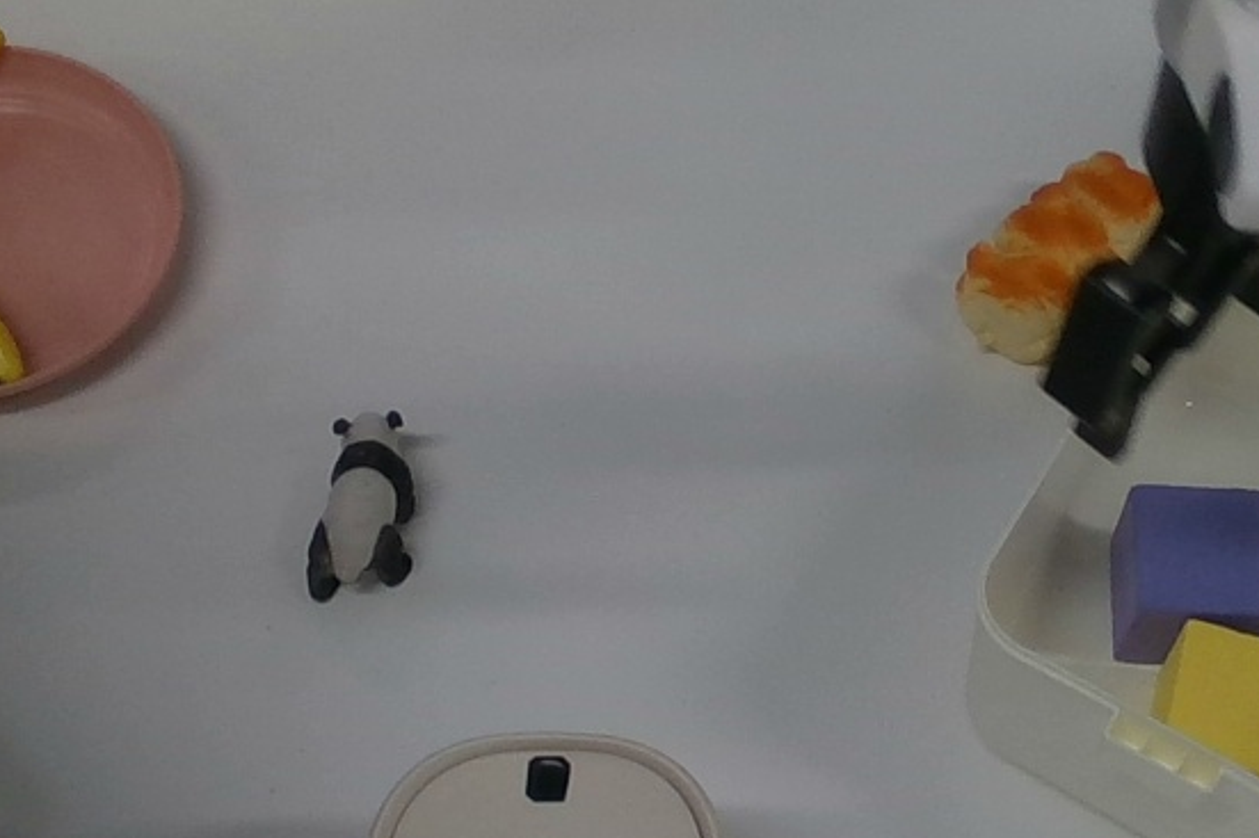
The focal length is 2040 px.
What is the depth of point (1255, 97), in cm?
55.3
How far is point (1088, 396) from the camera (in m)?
0.682
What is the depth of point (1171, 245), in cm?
65.8
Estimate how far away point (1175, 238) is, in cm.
65.3
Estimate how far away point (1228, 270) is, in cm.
66.9
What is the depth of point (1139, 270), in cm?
65.0
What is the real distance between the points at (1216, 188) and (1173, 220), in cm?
2.4
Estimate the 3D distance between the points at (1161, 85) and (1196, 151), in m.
0.026
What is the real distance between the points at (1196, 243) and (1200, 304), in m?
0.032
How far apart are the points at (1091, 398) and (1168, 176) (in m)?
0.080
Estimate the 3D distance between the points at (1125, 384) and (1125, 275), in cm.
4.2
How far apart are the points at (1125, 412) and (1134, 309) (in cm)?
7.4
